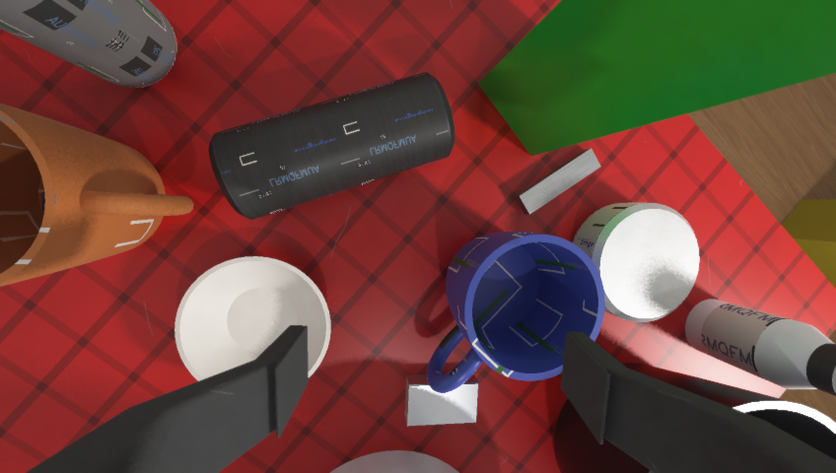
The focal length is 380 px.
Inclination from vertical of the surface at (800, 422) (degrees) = 11 deg
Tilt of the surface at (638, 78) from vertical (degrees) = 0 deg
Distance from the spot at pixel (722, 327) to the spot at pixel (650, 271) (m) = 0.081 m
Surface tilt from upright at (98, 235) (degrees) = 2 deg
